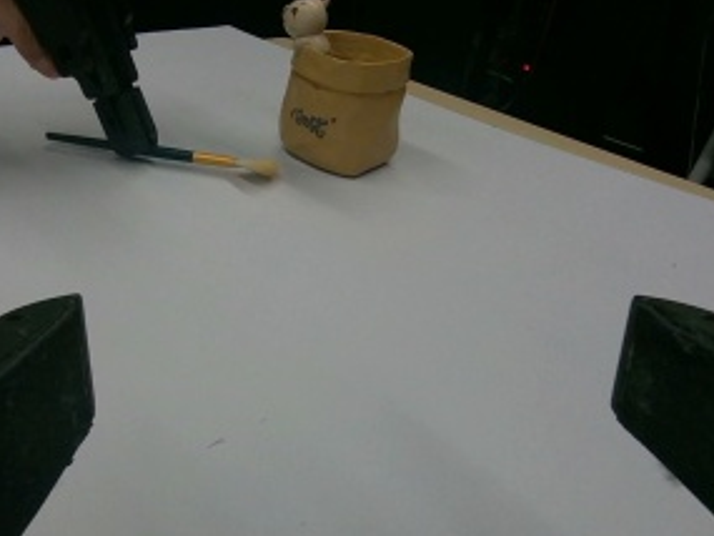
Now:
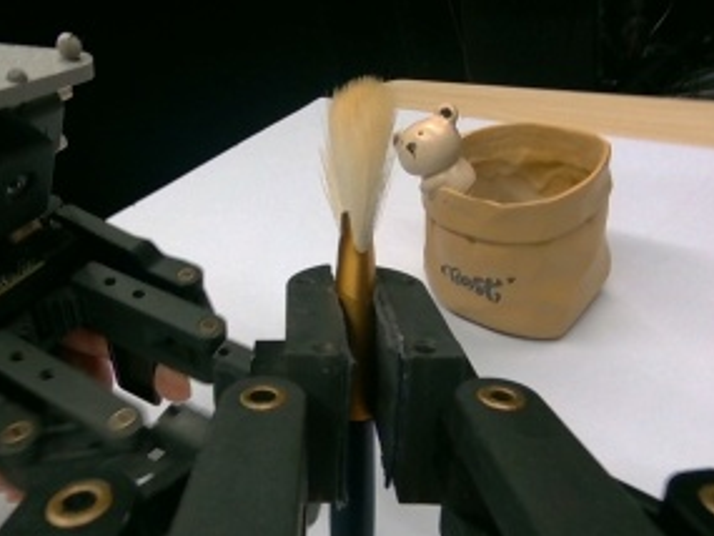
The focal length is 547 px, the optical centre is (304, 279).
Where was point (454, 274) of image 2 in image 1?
[298, 115]
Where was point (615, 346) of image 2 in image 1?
[385, 187]
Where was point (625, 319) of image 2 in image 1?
[396, 178]
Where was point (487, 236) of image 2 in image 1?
[326, 83]
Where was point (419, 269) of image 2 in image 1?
[274, 130]
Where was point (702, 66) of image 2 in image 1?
hidden
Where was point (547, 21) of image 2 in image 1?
[424, 67]
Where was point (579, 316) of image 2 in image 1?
[370, 169]
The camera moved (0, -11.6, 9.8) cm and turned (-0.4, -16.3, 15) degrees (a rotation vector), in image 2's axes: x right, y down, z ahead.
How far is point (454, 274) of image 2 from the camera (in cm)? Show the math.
Same point in image 1: (298, 115)
Lens distortion: small
Without the rotation = (298, 115) rotated by (0.4, 16.3, -15) degrees = (411, 93)
Parallax in y = 93 − 274 = -181 px
Pixels from centre = 93 − 279 = -186 px
Depth = (focal length × move down − pixels from centre × move ahead) / parallax = (547 × (-11.6) − (-186) × 9.8) / (-181) = (-6345.2 − (-1822.8)) / (-181) = -4522.4 / (-181) = 25.0 cm
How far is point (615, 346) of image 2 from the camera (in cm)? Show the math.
Same point in image 1: (385, 187)
Lens distortion: small
Without the rotation = (385, 187) rotated by (0.4, 16.3, -15) degrees = (523, 135)
Parallax in y = 135 − 346 = -211 px
Pixels from centre = 135 − 279 = -144 px
Depth = (focal length × move down − pixels from centre × move ahead) / parallax = (547 × (-11.6) − (-144) × 9.8) / (-211) = (-6345.2 − (-1411.2)) / (-211) = -4934 / (-211) = 23.4 cm
